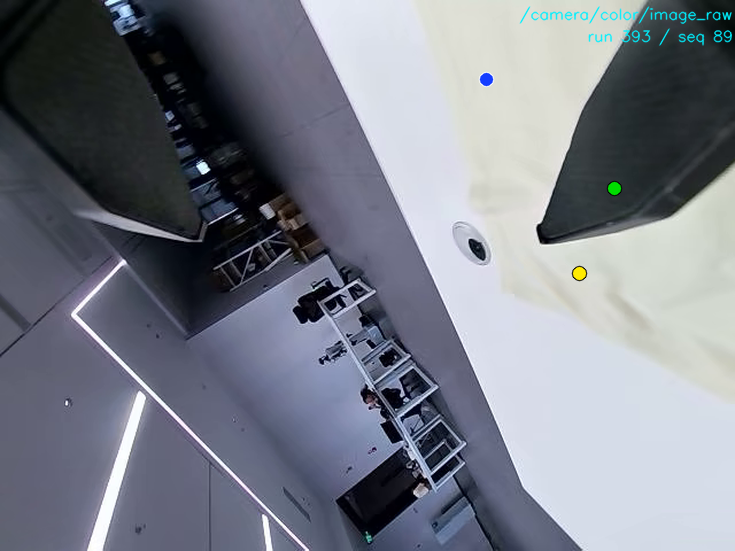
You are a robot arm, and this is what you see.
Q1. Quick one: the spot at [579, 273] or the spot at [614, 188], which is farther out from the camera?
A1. The spot at [579, 273]

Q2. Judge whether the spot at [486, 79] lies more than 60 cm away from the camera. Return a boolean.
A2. False

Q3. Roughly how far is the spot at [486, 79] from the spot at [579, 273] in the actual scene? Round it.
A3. About 17 cm

